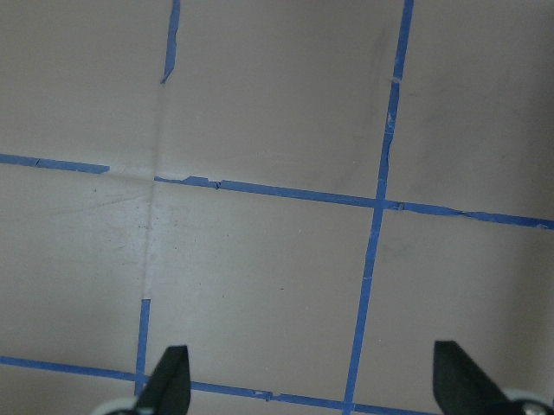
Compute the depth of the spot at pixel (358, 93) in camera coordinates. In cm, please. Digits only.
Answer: 43.2
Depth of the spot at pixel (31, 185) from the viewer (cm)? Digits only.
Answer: 45.5
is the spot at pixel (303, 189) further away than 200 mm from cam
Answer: yes
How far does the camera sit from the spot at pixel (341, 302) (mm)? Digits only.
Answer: 457
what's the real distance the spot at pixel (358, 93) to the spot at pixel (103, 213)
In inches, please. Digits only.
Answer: 12.3
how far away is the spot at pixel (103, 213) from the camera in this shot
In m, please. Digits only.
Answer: 0.456
